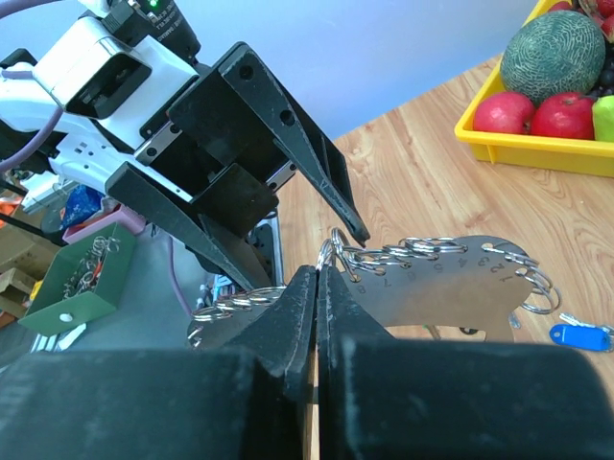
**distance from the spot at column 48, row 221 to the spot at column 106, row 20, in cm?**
~171.1 cm

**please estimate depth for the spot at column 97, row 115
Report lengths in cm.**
22.3 cm or so.

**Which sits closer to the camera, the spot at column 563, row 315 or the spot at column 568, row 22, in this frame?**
The spot at column 563, row 315.

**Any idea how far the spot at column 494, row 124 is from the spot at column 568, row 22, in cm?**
Roughly 14.2 cm.

